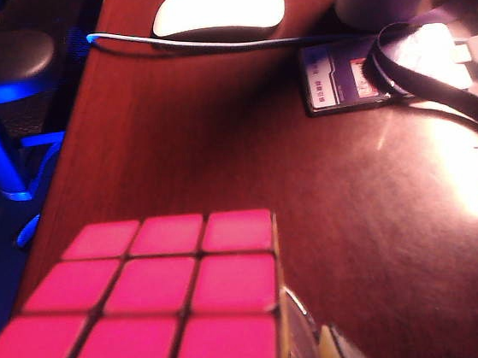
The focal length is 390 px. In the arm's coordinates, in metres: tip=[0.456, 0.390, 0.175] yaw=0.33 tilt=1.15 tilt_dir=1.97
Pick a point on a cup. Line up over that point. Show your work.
Cup: pixel (371, 1)
Where the gripper would land: (184, 330)
Gap right in the image ≈ 0.102 m
Gap up in the image ≈ 0.247 m
Image right, in the arm's axes = (cos(yaw), sin(yaw)) = (cos(0.33), sin(0.33)) = (0.946, 0.324)
Image up, in the arm's axes = (-sin(yaw), cos(yaw)) = (-0.324, 0.946)
Move = gap right * image right + gap up * image up = 0.102 * (0.946, 0.324) + 0.247 * (-0.324, 0.946) = (0.016, 0.267) m
Target = tip + move = (0.456, 0.390) + (0.016, 0.267) = (0.472, 0.657) m
Distance to move = sqrt(0.016^2 + 0.267^2) = 0.267 m
Lined up to begin with (within 0.02 m)? 0.267 >= 0.02, so no
